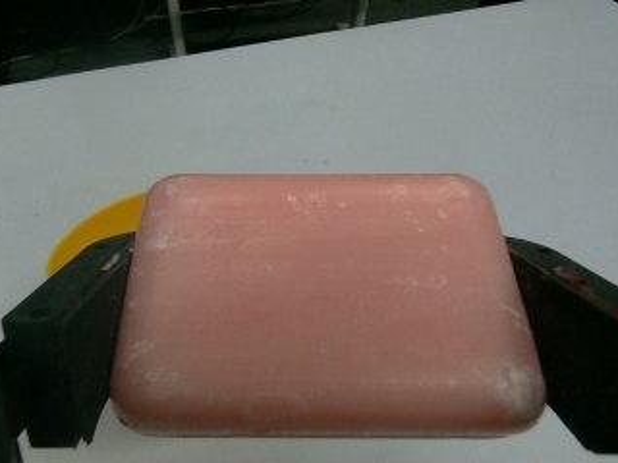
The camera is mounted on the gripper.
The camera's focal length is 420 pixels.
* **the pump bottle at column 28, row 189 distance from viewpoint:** not in this picture
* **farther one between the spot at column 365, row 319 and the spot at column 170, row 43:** the spot at column 170, row 43
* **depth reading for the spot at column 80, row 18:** 1490 mm
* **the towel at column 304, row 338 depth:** towel not found
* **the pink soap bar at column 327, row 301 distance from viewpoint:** 75 mm
